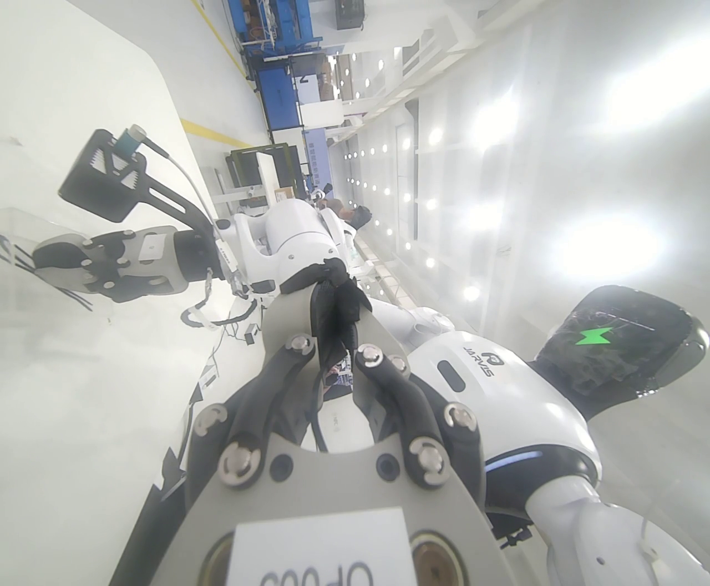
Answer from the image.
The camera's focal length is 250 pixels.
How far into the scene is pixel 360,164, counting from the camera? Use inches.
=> 266.0 inches.
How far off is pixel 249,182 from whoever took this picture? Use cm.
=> 295.5 centimeters.
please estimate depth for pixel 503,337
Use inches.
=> 181.6 inches.
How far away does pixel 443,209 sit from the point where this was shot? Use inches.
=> 213.8 inches.
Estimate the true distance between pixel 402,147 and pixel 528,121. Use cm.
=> 303.6 centimeters.
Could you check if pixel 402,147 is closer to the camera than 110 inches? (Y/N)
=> N.
